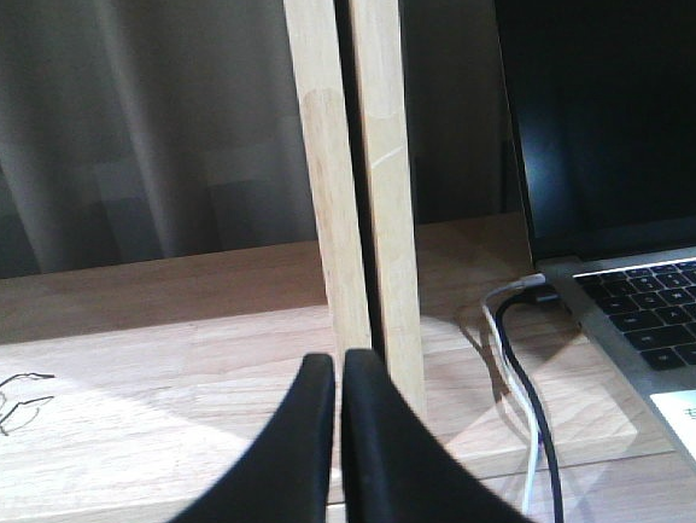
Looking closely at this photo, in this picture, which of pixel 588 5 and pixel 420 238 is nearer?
pixel 588 5

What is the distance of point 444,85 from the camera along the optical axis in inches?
24.02

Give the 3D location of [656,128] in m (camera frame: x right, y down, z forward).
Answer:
(0.240, -0.104, 0.471)

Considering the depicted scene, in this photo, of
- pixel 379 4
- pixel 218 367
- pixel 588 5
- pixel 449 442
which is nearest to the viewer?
pixel 379 4

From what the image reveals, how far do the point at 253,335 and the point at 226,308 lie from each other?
0.053m

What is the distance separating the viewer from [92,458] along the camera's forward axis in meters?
0.349

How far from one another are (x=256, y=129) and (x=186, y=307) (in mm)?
227

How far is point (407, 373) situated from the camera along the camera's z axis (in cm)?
29.7

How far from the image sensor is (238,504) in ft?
0.222

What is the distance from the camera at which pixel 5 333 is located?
490mm

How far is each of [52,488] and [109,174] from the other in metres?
0.384

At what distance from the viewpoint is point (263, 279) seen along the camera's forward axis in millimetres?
527

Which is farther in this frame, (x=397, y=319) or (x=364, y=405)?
(x=397, y=319)

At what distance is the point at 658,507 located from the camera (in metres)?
0.354

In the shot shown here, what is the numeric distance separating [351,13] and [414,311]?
0.133 meters

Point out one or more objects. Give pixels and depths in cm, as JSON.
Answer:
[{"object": "curtain", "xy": [122, 110], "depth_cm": 61.1}]

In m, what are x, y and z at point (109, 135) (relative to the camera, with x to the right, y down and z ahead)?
(-0.248, -0.130, 0.617)

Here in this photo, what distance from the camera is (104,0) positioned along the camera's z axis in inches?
21.80
